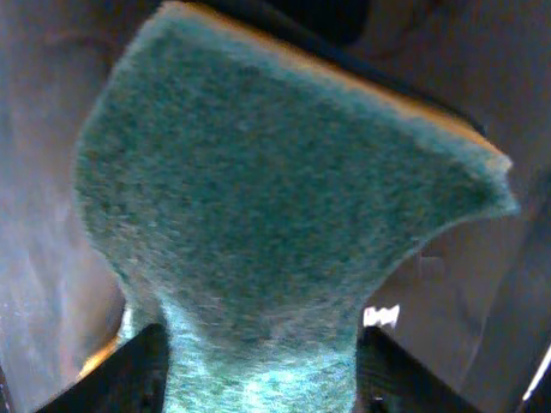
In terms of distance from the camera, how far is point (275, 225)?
69mm

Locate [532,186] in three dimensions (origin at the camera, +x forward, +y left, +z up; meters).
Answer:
(0.098, -0.064, 0.005)

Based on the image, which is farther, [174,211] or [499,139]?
[499,139]

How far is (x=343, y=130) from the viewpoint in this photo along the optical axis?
0.062 m

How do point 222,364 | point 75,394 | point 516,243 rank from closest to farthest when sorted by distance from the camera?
point 75,394 → point 222,364 → point 516,243

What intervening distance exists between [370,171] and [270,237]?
0.021 m

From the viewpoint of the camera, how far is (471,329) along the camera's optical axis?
4.67 inches

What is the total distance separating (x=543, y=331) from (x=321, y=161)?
10.2 cm

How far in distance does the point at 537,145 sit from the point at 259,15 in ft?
0.232

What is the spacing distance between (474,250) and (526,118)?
0.036 m

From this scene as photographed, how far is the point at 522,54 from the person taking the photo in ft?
0.278

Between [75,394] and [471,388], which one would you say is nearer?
[75,394]

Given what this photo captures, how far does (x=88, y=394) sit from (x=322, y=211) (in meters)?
0.048

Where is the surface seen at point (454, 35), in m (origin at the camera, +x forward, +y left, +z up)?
(0.083, -0.038, 0.036)

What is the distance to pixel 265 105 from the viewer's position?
2.37 inches

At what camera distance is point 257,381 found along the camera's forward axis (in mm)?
86

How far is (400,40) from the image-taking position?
3.28 inches

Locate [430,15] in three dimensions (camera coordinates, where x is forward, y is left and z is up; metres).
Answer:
(0.082, -0.032, 0.040)

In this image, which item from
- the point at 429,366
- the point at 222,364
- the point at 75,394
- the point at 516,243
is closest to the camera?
the point at 75,394

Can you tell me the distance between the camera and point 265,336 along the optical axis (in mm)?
81

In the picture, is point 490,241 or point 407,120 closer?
point 407,120

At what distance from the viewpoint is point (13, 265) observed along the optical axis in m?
0.107

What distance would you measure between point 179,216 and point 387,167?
1.44 inches
